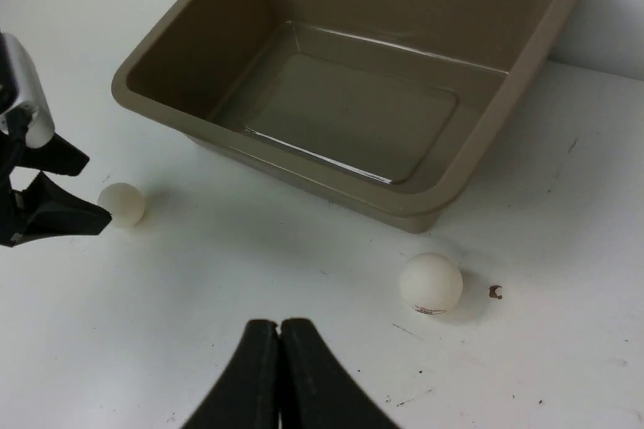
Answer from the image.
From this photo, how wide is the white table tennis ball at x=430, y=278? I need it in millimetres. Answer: 39 mm
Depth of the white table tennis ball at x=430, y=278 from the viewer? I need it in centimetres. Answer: 35.6 cm
